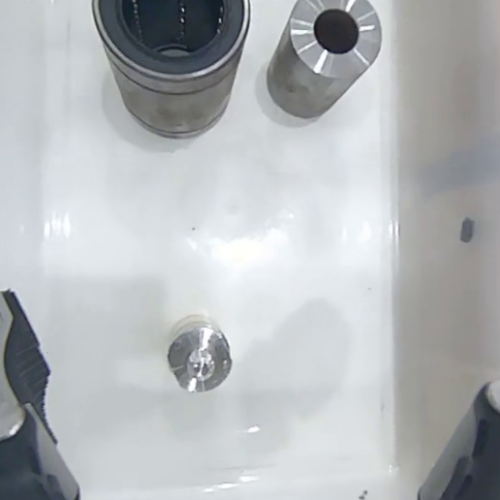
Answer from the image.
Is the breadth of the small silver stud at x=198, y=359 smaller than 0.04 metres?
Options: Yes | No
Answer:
Yes
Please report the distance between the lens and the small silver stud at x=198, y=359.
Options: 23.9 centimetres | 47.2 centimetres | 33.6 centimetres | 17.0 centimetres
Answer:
17.0 centimetres
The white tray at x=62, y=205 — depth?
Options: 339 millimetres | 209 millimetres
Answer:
209 millimetres
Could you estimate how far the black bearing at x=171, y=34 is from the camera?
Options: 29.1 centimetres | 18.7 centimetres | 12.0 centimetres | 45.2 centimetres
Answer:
18.7 centimetres
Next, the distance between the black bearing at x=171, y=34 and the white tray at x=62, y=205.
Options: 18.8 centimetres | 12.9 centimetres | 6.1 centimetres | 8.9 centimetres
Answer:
8.9 centimetres
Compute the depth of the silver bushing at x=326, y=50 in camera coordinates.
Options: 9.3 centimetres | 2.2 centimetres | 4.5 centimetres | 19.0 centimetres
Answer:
19.0 centimetres
